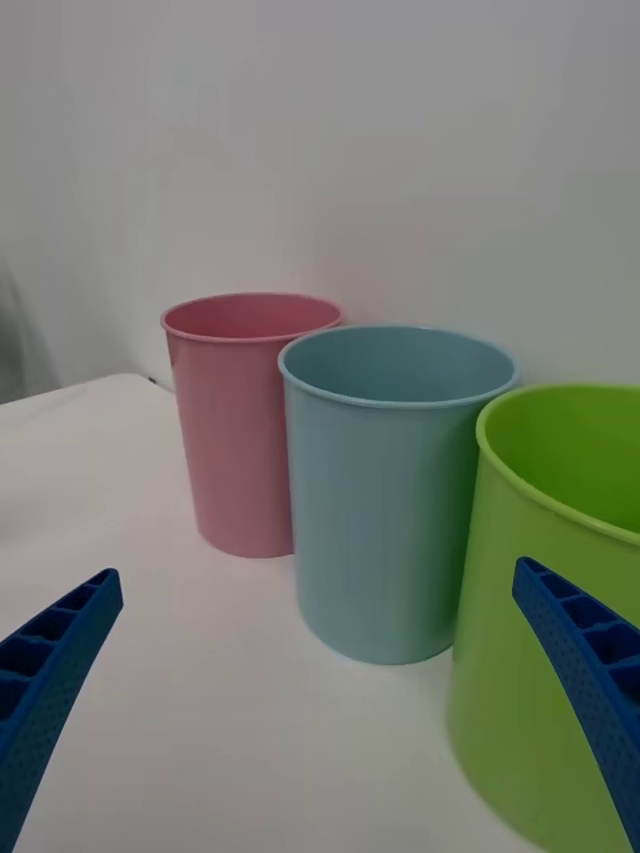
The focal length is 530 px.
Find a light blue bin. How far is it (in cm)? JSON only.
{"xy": [386, 493], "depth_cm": 32.6}
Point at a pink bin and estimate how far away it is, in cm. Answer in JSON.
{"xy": [236, 419], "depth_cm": 43.6}
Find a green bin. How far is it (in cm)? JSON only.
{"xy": [514, 707], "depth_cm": 26.9}
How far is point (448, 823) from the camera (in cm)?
30.2
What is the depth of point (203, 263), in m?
0.683
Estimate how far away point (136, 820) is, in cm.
30.4
